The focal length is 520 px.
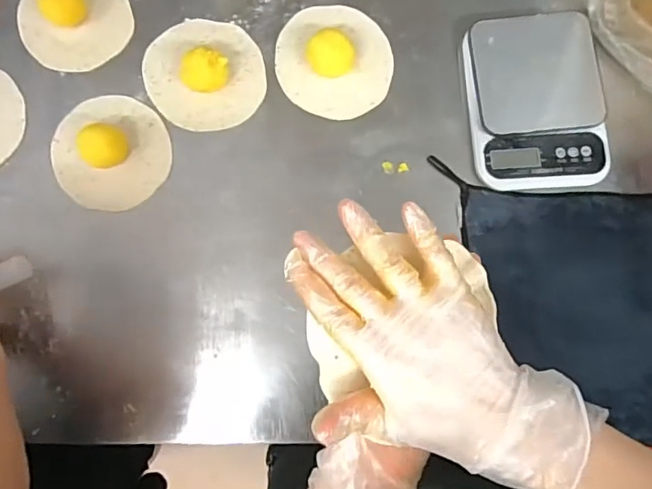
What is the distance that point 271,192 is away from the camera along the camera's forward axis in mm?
601

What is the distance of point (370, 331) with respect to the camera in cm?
30.7

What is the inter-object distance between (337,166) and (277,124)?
0.09 metres

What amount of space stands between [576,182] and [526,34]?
17.7 cm

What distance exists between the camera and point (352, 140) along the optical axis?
607 millimetres

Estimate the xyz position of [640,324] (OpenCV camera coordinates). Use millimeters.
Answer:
(346, 87, 581)

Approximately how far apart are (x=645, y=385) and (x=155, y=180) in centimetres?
58.7

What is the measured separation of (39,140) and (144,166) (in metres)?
0.14

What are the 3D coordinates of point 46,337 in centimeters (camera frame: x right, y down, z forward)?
(-30.9, 10.1, 58.6)

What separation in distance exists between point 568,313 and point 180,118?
495 mm

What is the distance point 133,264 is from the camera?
2.063 feet

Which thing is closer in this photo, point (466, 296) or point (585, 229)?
point (466, 296)

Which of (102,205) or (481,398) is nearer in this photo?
(481,398)

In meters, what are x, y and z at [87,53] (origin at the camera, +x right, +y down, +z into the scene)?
(-0.286, -0.230, 0.610)

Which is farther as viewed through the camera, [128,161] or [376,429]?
[128,161]

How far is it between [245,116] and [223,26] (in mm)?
117

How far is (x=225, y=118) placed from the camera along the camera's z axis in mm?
606

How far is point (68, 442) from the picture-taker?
0.61 metres

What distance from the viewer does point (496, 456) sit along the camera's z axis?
299 millimetres

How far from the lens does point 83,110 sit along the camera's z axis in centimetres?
60.8

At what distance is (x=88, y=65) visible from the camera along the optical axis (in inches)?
23.98
